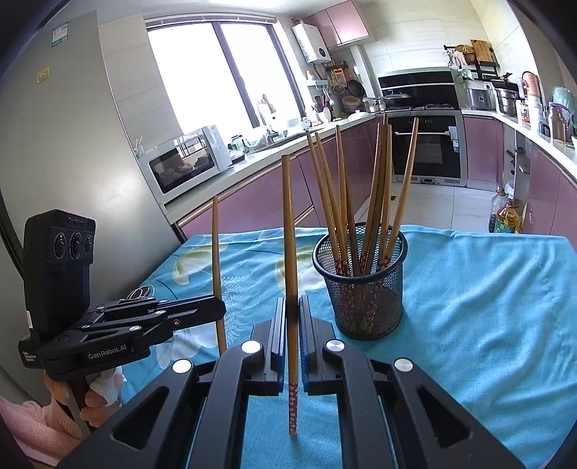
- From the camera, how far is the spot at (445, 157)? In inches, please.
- 64.5 inches
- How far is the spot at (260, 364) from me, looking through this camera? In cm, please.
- 7.4 centimetres
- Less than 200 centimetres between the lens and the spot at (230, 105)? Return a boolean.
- true
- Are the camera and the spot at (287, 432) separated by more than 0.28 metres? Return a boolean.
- false
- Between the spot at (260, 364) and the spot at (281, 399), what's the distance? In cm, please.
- 16.1 centimetres
